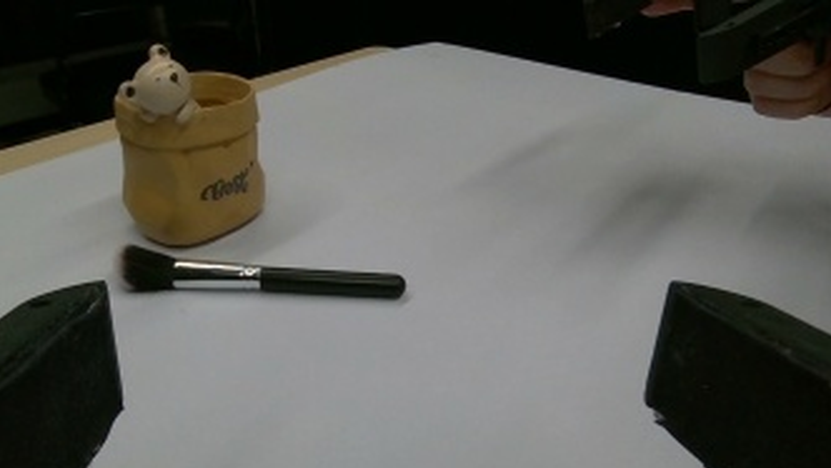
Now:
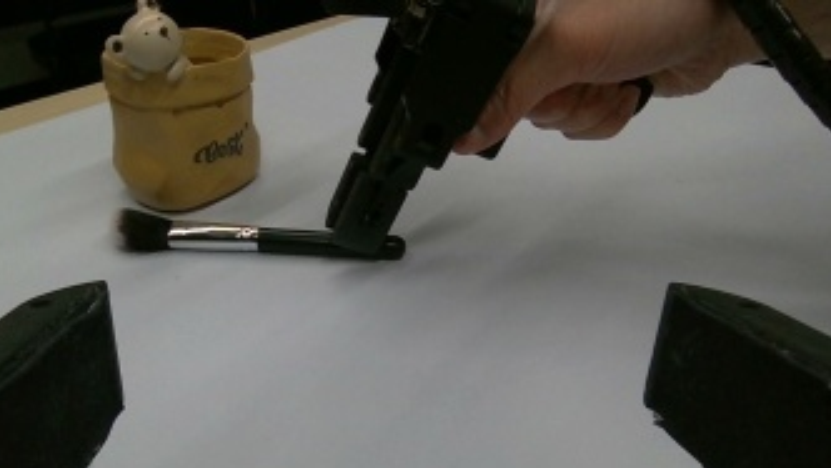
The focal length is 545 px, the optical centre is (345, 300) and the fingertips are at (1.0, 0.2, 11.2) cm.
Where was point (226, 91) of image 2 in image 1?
[232, 132]
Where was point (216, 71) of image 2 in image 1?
[223, 113]
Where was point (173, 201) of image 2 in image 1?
[180, 236]
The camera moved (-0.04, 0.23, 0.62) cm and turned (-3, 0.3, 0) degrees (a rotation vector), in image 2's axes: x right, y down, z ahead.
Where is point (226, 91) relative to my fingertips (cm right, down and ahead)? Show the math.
In image 1: (232, 132)
Lens distortion: small
Without the rotation = (232, 132) rotated by (3, -0.3, 0) degrees = (227, 100)
Parallax in y = 100 - 91 = 9 px, too small to triangulate
Depth by eye ≈ 28.3 cm
Right of the camera = (x - centre x) · depth / focal length = (226 - 345) · 28.3 / 545 = -6.2 cm
Down from the camera = (y - centre y) · depth / focal length = (91 - 300) · 28.3 / 545 = -10.9 cm
Offset = (right, down, depth) - fingertips = (-6.2, -10.9, 28.3) - (1.0, 0.2, 11.2) = (-7.2, -11.1, 17.1) cm
If I closed now, would that point be between the fingertips? no
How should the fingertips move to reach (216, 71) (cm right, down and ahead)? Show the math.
In image 1: (223, 113)
Lens distortion: small
Without the rotation = (223, 113) rotated by (3, -0.3, 0) degrees = (218, 80)
Parallax in y = 80 - 71 = 9 px, too small to triangulate
Depth by eye ≈ 27.4 cm
Right of the camera = (x - centre x) · depth / focal length = (216 - 345) · 27.4 / 545 = -6.5 cm
Down from the camera = (y - centre y) · depth / focal length = (71 - 300) · 27.4 / 545 = -11.5 cm
Offset = (right, down, depth) - fingertips = (-6.5, -11.5, 27.4) - (1.0, 0.2, 11.2) = (-7.5, -11.7, 16.2) cm
If I closed now, would that point be between the fingertips? no
